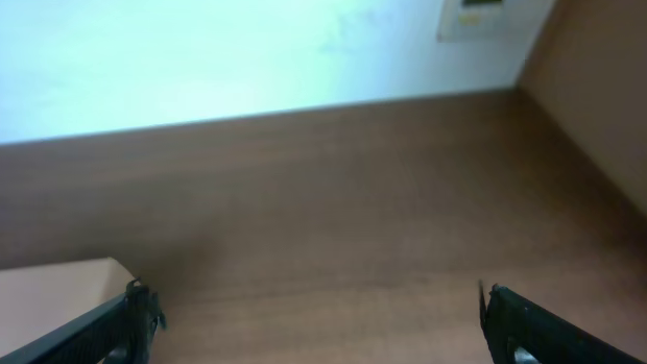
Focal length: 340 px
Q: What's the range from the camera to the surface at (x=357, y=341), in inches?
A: 16.7
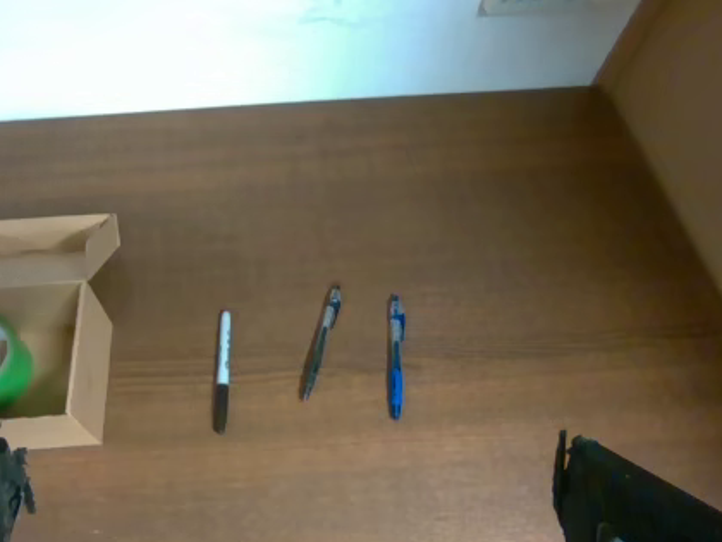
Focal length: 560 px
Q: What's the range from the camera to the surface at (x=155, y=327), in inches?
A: 23.7
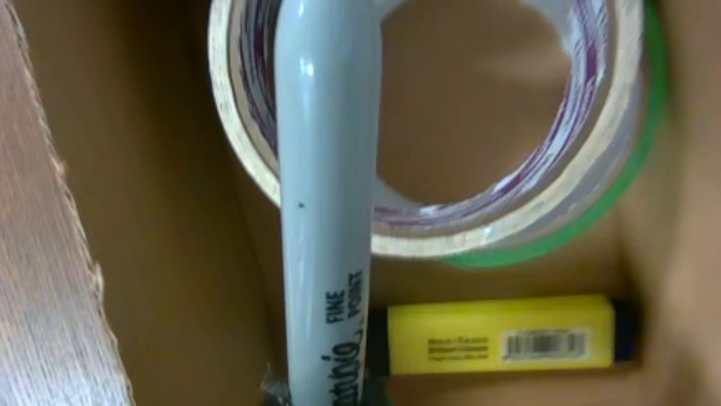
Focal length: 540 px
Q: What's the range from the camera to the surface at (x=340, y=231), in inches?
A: 2.4
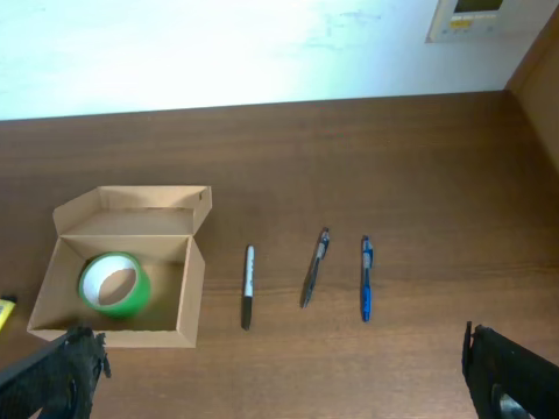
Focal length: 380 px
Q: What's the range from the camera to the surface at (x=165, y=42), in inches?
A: 26.4
